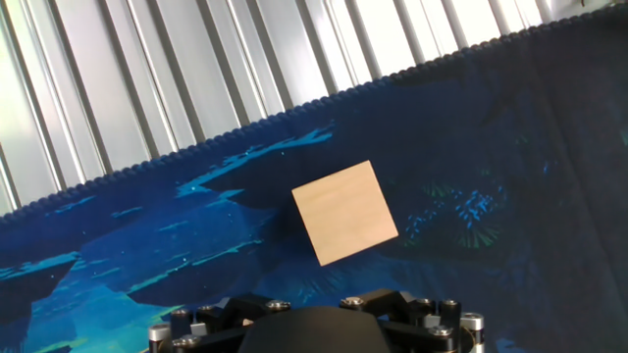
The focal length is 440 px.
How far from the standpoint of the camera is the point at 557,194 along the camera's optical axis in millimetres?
387

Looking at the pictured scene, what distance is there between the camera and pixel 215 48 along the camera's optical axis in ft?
1.25

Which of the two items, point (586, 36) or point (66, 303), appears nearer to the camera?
point (66, 303)

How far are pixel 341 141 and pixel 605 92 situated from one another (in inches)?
9.40

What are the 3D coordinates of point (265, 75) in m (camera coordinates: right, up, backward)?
(-0.045, 0.092, -0.382)

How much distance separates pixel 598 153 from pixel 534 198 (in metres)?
0.07

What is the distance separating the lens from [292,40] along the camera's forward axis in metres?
0.39

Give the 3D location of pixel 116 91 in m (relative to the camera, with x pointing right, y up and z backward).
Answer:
(-0.171, 0.077, -0.376)

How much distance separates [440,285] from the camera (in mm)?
379

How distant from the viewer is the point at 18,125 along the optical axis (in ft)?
1.22

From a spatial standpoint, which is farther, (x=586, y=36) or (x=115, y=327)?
(x=586, y=36)

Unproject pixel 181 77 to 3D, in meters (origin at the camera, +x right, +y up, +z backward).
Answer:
(-0.117, 0.090, -0.379)

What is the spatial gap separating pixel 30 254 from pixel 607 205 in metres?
0.49

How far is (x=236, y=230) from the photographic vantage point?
374 mm

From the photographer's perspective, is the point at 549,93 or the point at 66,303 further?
the point at 549,93

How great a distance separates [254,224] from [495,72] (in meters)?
0.25

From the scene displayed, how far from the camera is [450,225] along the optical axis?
382 millimetres

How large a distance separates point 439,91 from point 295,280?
205 mm

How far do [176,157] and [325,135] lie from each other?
0.13 meters

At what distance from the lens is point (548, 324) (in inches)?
15.00

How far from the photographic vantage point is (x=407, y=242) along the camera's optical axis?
0.38 m
